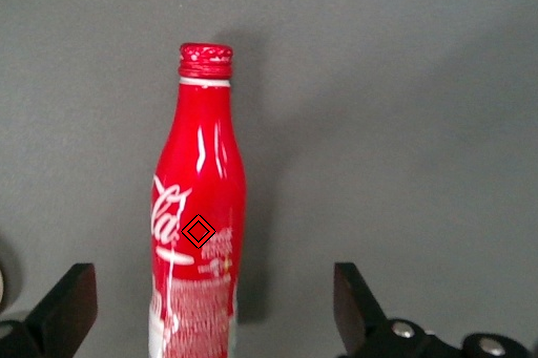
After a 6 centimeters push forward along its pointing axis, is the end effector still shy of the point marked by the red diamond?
No.

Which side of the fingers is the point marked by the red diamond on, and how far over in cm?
0.7 centimeters to the left.

